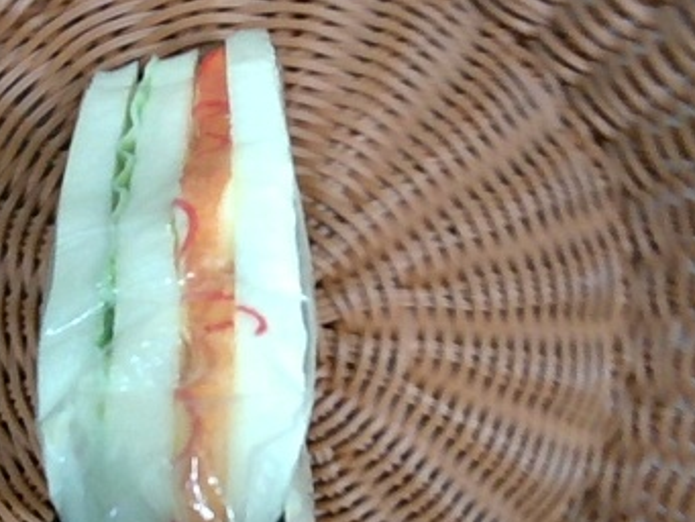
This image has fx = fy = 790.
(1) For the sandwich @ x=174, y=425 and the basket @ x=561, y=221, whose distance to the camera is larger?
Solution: basket
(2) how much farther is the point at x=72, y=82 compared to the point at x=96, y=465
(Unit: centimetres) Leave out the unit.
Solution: 8.4
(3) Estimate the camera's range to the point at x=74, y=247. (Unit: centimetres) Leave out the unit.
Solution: 15.9
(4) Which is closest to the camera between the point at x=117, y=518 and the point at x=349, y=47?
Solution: point at x=117, y=518
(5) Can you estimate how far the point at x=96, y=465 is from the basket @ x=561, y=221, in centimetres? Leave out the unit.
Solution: 15.1
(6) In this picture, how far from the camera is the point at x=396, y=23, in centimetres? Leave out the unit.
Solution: 22.3
